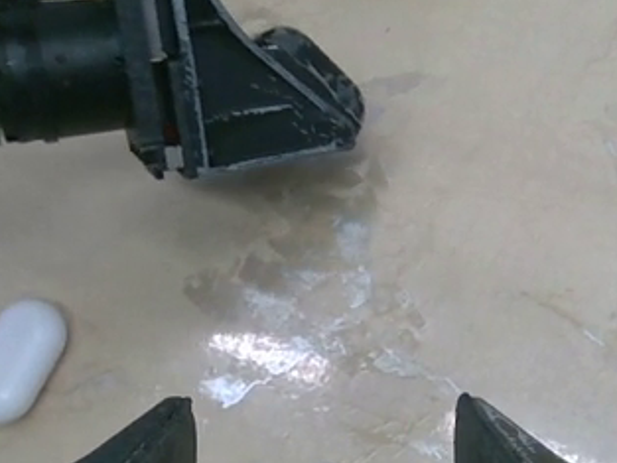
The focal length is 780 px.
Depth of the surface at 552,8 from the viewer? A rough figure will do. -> about 43 cm
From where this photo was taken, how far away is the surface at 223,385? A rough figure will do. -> about 38 cm
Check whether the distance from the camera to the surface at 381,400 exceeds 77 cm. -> nope
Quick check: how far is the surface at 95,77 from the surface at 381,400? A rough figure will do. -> about 19 cm
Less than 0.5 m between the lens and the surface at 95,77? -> yep
